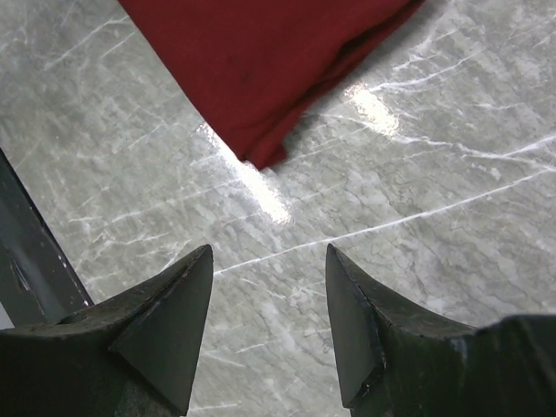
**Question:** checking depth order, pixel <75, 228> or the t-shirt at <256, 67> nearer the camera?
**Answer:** t-shirt at <256, 67>

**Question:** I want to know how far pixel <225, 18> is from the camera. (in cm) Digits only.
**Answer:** 32.5

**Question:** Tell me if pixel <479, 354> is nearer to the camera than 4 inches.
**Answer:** yep

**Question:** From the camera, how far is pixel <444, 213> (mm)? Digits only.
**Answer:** 270

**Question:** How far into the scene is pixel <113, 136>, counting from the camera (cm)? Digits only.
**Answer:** 38.0

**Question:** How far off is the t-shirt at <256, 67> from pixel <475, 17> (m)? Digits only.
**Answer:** 0.173

